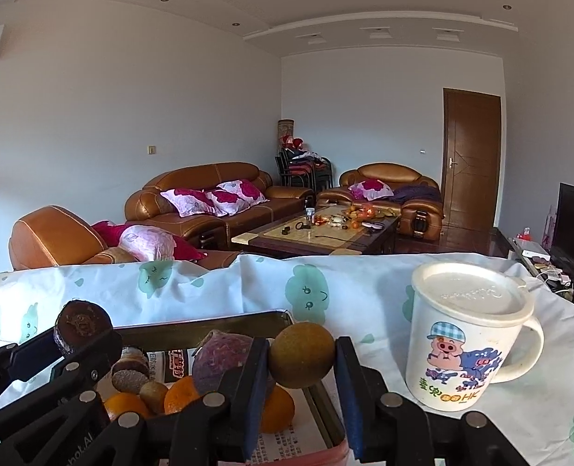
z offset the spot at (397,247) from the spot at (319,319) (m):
2.6
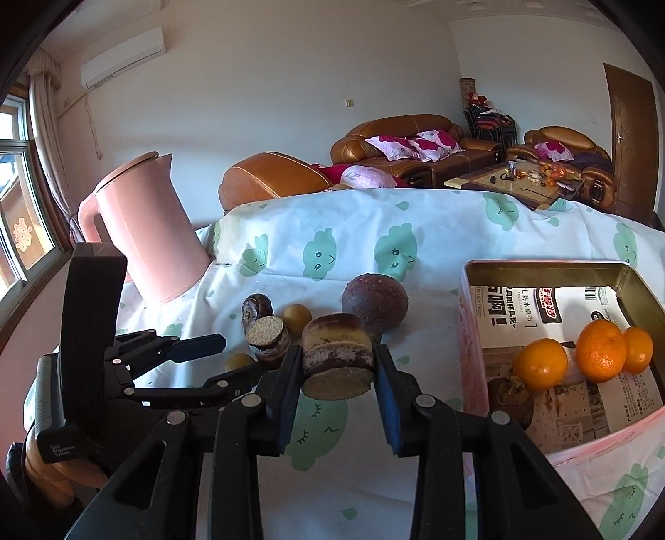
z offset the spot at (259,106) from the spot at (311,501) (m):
1.7
